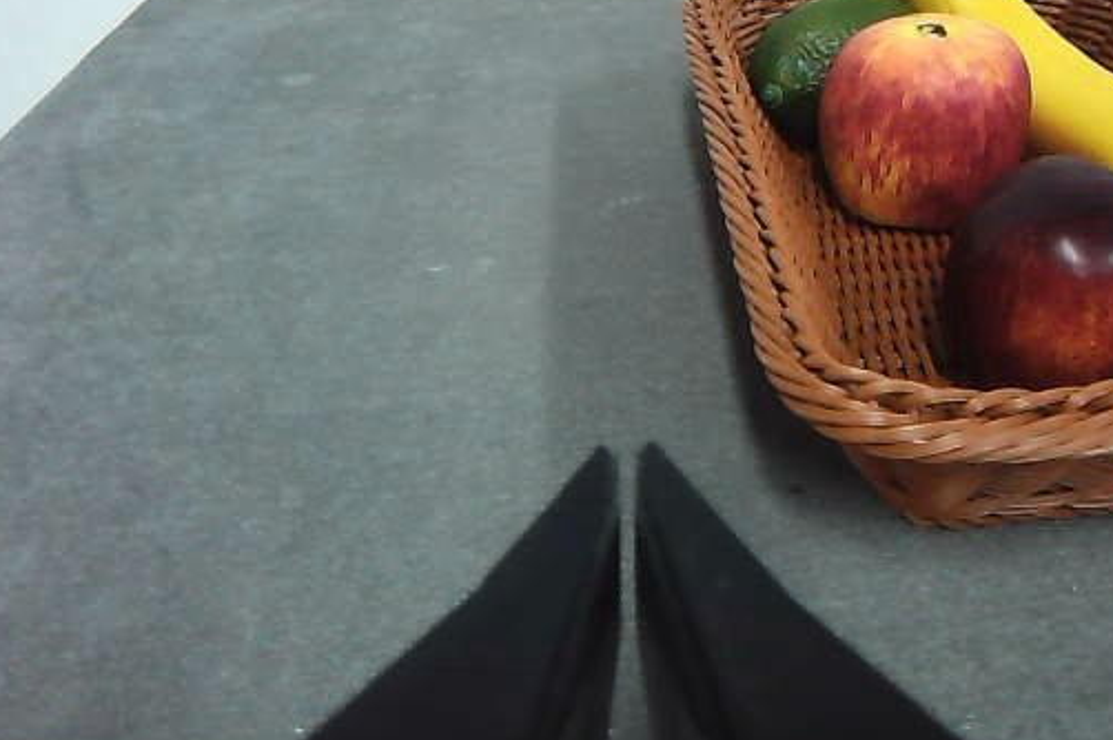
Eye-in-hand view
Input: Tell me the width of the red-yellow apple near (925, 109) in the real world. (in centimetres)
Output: ~6.7 centimetres
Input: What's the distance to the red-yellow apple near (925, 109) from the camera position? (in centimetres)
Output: ~31.9 centimetres
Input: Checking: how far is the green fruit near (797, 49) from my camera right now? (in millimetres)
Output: ~385 millimetres
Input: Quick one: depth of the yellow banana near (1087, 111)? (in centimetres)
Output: ~34.6 centimetres
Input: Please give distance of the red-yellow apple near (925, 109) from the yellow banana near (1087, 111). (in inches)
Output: ~2.7 inches
